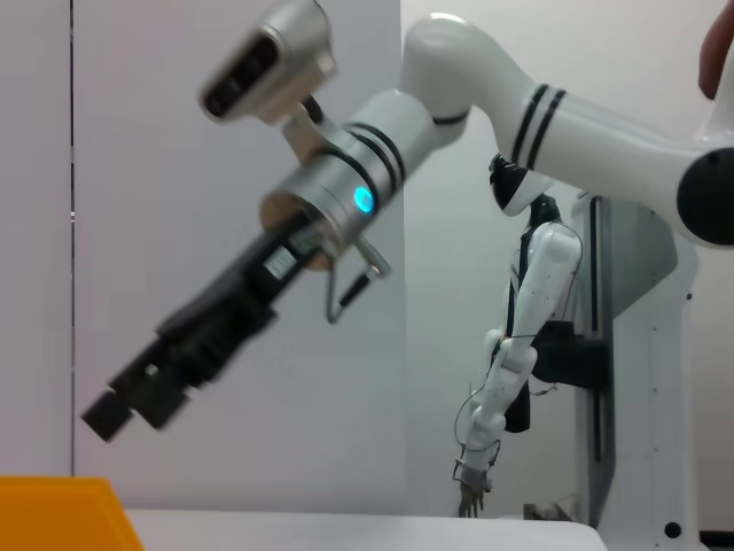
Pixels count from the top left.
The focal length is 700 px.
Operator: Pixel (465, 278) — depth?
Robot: 2426 millimeters.
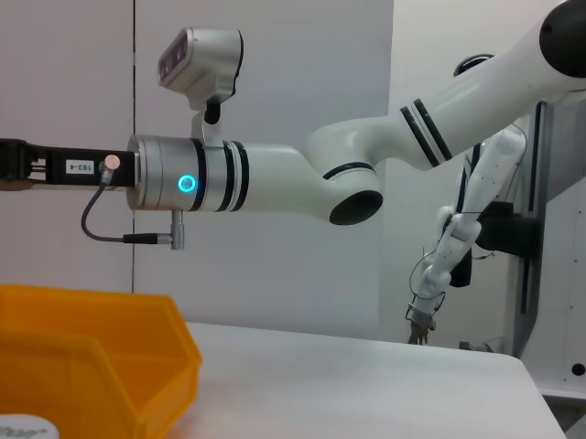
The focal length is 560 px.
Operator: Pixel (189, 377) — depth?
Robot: 519 millimeters.
